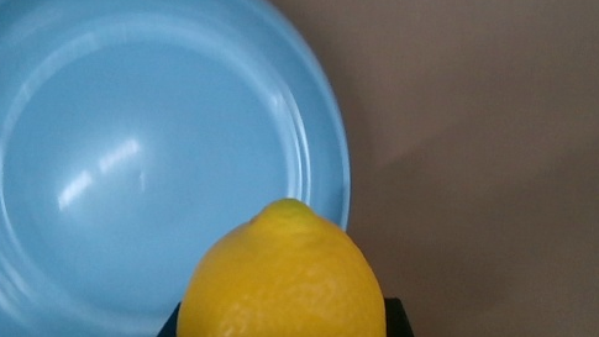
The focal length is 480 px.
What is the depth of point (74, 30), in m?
0.214
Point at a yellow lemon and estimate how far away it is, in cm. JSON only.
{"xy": [283, 314], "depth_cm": 11.3}
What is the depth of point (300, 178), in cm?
21.8
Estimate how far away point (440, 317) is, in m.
0.229
